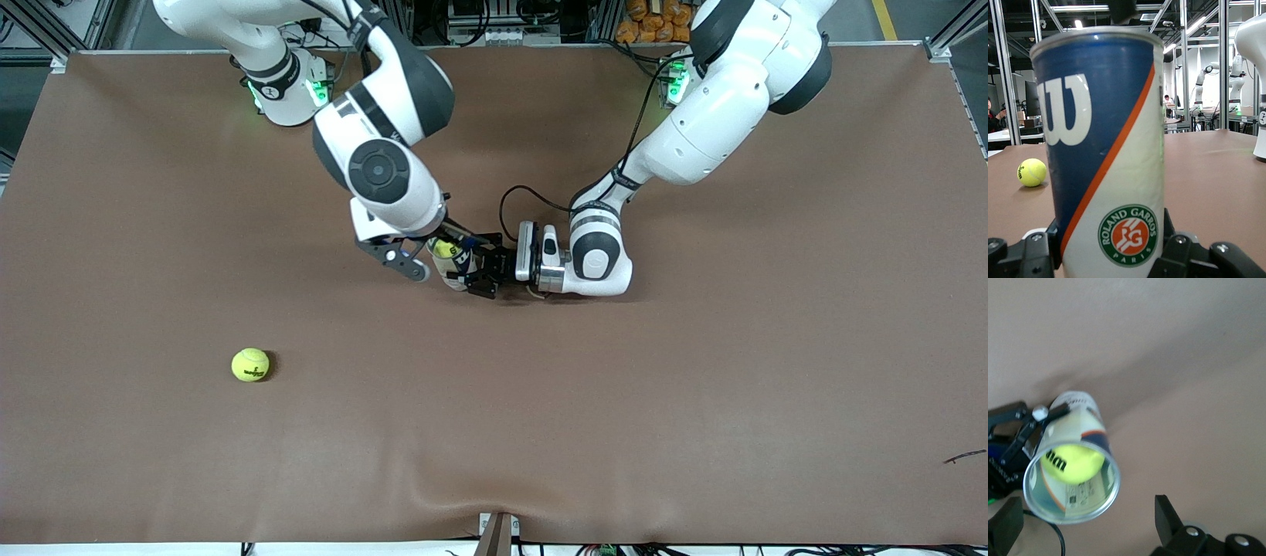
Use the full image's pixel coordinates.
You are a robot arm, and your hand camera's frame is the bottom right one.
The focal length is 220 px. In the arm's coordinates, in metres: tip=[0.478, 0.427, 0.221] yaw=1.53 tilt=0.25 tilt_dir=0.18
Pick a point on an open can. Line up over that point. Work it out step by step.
Open can: at (1071, 467)
Where the gripper would land: (1088, 455)
Error right in the image: about -0.018 m
Error up in the image: about -0.011 m
Image right, in the arm's axes = (cos(yaw), sin(yaw)) = (cos(1.53), sin(1.53)) = (0.041, 0.999)
Image up, in the arm's axes = (-sin(yaw), cos(yaw)) = (-0.999, 0.041)
Move = error right * image right + error up * image up = -0.018 * (0.041, 0.999) + (-0.011) * (-0.999, 0.041) = (0.010, -0.018) m
New position = tip + move = (0.478, 0.427) + (0.010, -0.018) = (0.488, 0.409) m
Distance to move = sqrt(0.010^2 + (-0.018)^2) = 0.021 m
Already lined up (within 0.02 m)? 0.021 >= 0.02, so no
